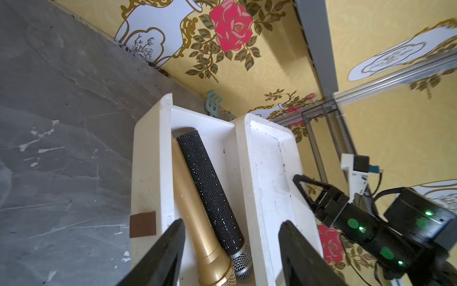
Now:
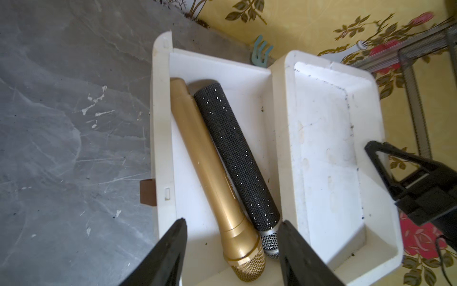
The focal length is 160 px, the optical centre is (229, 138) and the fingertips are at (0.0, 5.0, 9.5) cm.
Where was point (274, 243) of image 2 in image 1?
[242, 263]
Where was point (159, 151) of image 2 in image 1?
[163, 183]
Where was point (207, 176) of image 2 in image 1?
[188, 207]
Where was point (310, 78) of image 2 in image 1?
[258, 130]
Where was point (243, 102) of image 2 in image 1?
[211, 145]
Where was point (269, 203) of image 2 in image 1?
[235, 228]
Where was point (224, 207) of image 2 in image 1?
[201, 235]
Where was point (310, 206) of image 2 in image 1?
[267, 224]
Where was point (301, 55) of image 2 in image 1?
[253, 116]
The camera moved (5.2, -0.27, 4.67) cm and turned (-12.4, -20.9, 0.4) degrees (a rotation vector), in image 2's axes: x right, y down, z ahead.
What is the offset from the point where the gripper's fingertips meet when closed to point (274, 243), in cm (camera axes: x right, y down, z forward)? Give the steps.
In image 1: (242, 263)
Lens distortion: small
Without the rotation = (242, 263) rotated by (12.4, 20.9, -0.4) degrees = (300, 223)
Parallax in x = 300 - 274 = 26 px
Pixels from centre = 300 - 229 = 71 px
Depth = (focal length * move right - pixels from centre * move ahead) / parallax = (160 * 5.2 - 71 * 4.67) / 26 = (832 - 331.57) / 26 = 500.43 / 26 = 19.2 cm
Right of the camera ~ 5.4 cm
Down from the camera ~ 11.8 cm
From the fingertips = (right, down, depth) - fingertips = (5.4, 11.8, 19.2) - (0.0, 5.0, 9.5) = (5.4, 6.8, 9.7) cm
Between the fingers? no
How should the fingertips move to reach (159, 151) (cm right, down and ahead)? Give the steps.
In image 1: (163, 183)
Lens distortion: small
Without the rotation = (163, 183) rotated by (12.4, 20.9, -0.4) degrees = (226, 145)
Parallax in x = 226 - 159 = 67 px
Pixels from centre = 226 - 229 = -3 px
Depth = (focal length * move right - pixels from centre * move ahead) / parallax = (160 * 5.2 - (-3) * 4.67) / 67 = (832 - (-14.01)) / 67 = 846.01 / 67 = 12.6 cm
Right of the camera = (x - centre x) * depth / focal length = (159 - 229) * 12.6 / 160 = -5.5 cm
Down from the camera = (y - centre y) * depth / focal length = (151 - 138) * 12.6 / 160 = 1.0 cm
From the fingertips = (right, down, depth) - fingertips = (-5.5, 1.0, 12.6) - (0.0, 5.0, 9.5) = (-5.5, -4.0, 3.1) cm
Between the fingers? no
